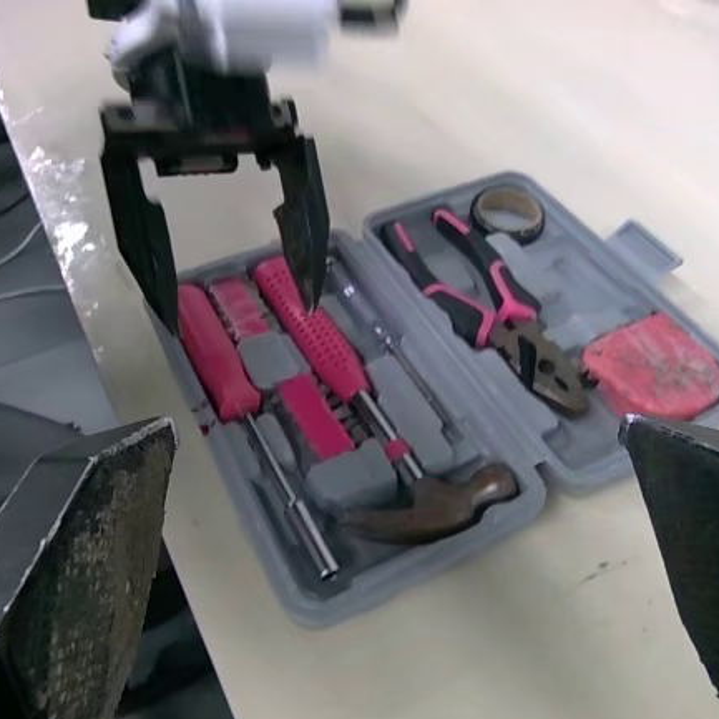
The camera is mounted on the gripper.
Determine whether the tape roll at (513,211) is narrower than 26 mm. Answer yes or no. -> No
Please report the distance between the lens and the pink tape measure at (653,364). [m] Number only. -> 0.308
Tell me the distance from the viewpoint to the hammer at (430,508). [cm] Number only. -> 26.5
